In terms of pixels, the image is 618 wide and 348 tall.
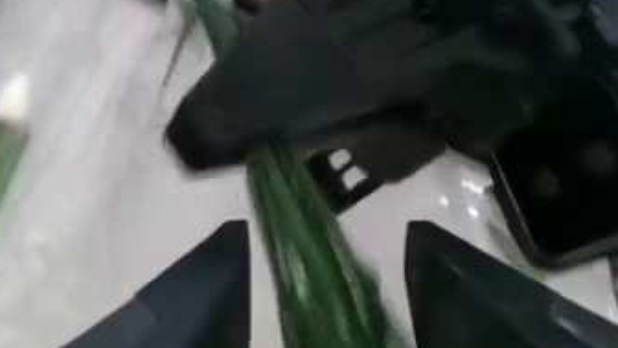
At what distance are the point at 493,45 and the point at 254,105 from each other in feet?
0.196

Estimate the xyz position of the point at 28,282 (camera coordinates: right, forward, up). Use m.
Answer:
(-0.191, 0.396, -0.074)

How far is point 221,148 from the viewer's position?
12.9 cm

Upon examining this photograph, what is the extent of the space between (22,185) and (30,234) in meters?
0.041

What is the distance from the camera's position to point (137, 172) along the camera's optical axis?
0.485 m

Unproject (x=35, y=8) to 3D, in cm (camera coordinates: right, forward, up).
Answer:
(-25.2, 52.6, 15.2)

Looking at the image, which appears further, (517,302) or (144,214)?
(144,214)

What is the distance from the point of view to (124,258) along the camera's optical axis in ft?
1.445

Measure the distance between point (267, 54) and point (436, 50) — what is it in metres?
0.042

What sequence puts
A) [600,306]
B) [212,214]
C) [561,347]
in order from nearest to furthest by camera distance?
[561,347], [212,214], [600,306]

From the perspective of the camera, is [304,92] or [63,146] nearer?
[304,92]

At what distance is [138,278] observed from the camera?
43.8cm

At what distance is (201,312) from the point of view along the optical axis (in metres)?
0.071

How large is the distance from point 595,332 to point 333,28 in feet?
0.312

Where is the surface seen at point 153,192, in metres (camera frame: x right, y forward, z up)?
(-0.128, 0.484, -0.015)

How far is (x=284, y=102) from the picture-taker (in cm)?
13.3

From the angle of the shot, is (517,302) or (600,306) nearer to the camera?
(517,302)

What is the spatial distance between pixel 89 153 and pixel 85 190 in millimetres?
35

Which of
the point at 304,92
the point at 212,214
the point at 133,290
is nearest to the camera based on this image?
the point at 304,92

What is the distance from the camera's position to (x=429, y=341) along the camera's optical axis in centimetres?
9.6

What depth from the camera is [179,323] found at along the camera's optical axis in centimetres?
6.8

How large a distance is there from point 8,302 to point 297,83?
0.333 m

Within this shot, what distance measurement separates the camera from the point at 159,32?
1.926 feet
